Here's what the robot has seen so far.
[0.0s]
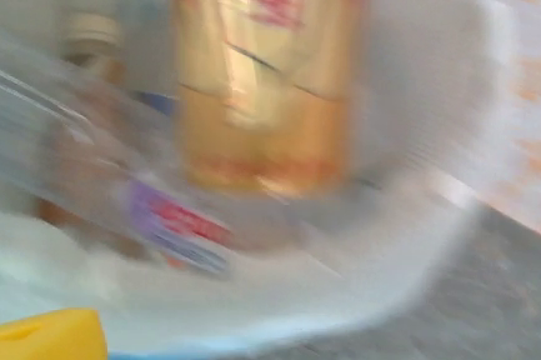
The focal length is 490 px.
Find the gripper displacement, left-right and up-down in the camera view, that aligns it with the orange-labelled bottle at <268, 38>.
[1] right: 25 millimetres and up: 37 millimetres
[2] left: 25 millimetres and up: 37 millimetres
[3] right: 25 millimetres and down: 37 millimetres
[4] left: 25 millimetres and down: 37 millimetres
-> 2
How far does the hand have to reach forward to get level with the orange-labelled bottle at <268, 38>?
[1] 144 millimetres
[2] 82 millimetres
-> 2
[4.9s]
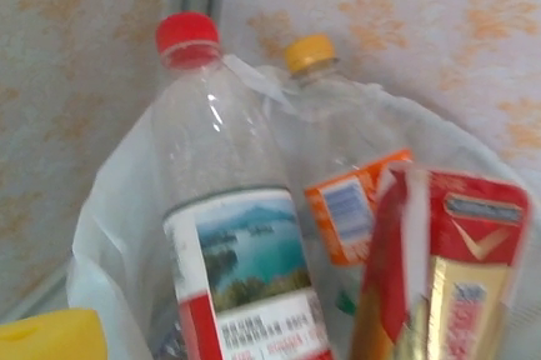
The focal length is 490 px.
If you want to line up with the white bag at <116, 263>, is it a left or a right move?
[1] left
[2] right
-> 1
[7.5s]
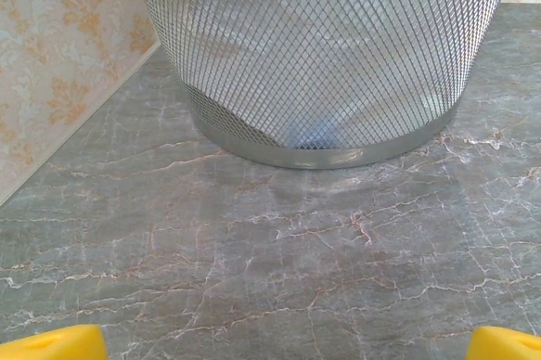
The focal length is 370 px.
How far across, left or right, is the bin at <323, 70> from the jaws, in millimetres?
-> Right: 18 millimetres
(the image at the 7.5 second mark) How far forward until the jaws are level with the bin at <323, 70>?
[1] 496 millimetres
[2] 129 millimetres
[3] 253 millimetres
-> 2
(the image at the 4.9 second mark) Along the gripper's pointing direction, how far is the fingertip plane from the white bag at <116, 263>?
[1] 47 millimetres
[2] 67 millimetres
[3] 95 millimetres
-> 3
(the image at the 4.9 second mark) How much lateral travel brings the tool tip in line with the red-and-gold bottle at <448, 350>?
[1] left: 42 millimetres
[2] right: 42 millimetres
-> 2
